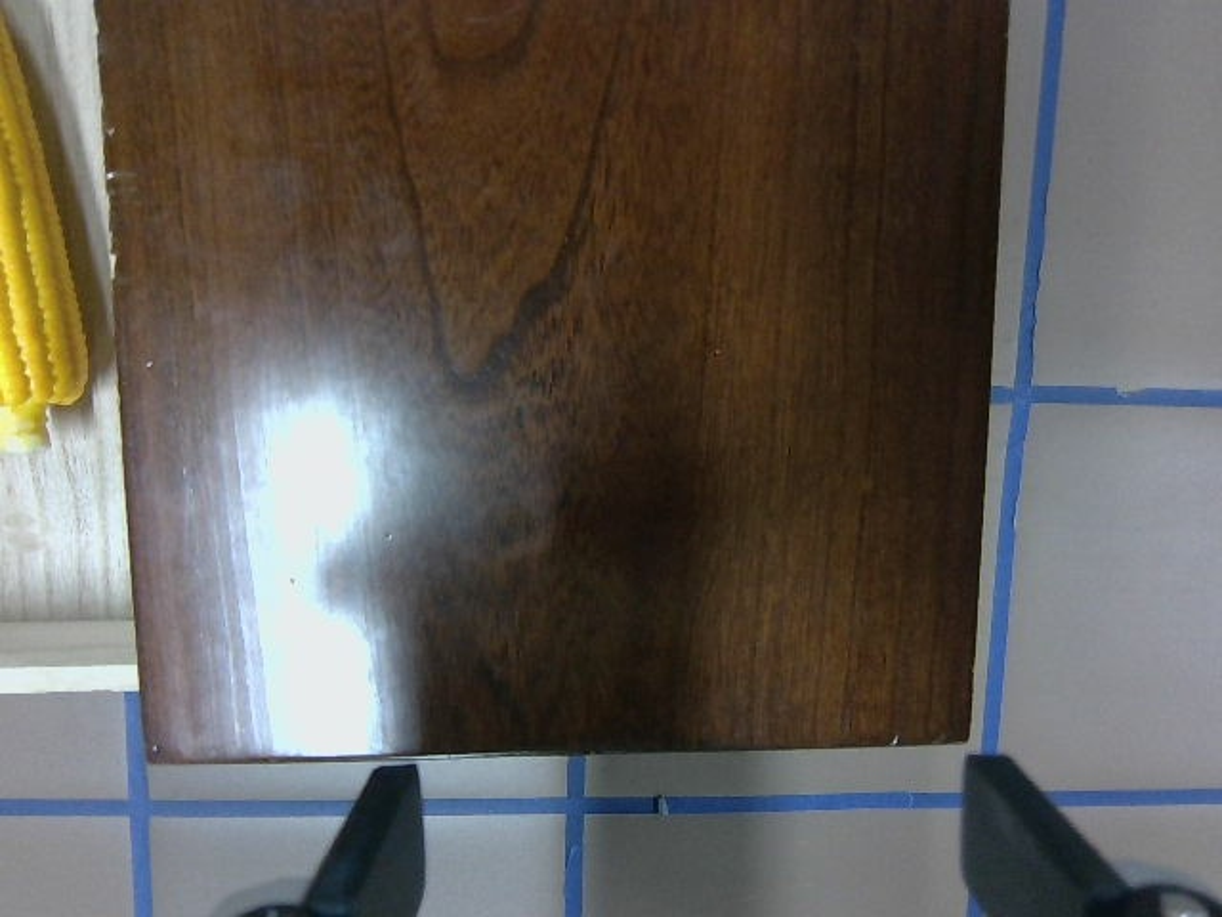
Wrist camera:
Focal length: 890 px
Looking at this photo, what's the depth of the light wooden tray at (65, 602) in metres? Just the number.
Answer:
0.473
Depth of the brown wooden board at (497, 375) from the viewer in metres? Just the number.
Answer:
0.272
